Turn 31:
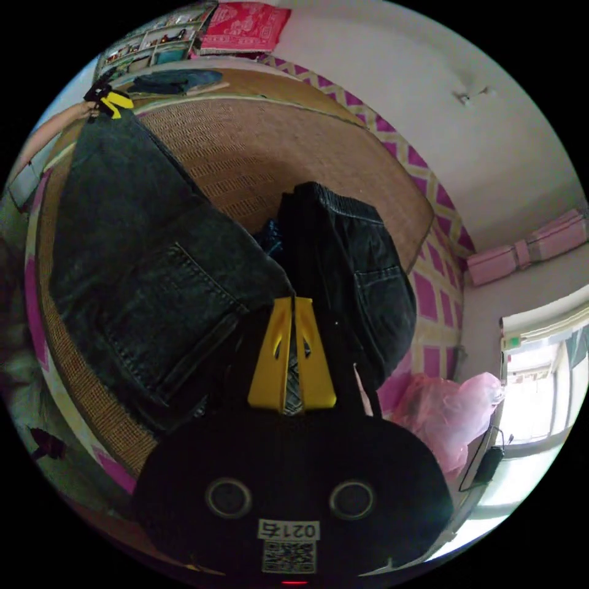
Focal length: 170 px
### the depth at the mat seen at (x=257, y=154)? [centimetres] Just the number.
32.3

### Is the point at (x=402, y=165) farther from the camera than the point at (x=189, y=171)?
Yes.

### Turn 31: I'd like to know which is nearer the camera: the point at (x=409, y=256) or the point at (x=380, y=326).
point at (x=380, y=326)

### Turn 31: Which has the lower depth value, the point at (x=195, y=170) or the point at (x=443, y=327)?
point at (x=195, y=170)

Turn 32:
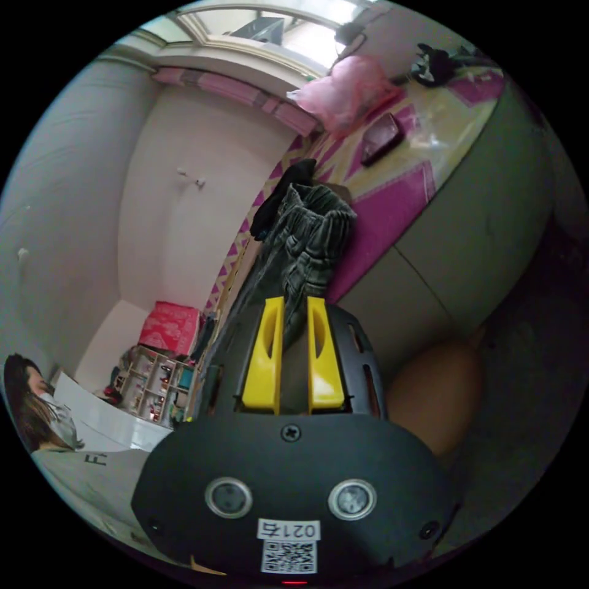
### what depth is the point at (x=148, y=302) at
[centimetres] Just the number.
287.9

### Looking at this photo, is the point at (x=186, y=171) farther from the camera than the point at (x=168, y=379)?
No.

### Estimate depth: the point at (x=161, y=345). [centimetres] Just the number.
249.3

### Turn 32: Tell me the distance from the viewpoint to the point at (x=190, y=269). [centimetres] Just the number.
253.9

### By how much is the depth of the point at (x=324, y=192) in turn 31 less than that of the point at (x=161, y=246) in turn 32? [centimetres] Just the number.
195.7

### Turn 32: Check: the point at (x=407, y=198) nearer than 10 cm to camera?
No.

